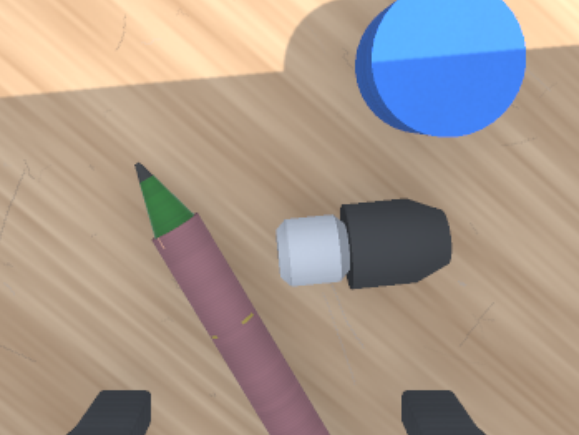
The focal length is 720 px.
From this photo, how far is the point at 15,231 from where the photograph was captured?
0.499ft

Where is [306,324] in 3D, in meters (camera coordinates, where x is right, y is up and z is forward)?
(0.004, -0.023, 0.159)

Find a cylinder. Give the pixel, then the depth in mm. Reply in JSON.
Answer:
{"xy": [442, 60], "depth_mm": 131}

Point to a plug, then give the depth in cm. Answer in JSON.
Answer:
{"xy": [365, 244], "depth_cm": 13.9}

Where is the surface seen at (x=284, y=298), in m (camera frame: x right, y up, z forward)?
(-0.001, -0.017, 0.158)

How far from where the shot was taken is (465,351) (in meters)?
0.162

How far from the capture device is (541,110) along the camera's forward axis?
0.155 metres

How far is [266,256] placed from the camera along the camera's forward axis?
6.14 inches

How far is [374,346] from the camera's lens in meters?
0.160

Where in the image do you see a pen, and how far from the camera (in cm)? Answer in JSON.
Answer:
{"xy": [267, 381], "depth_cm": 14.9}

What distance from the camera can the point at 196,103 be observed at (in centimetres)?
15.0

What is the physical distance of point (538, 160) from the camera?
0.156 m

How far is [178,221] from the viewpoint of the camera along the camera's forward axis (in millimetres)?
144
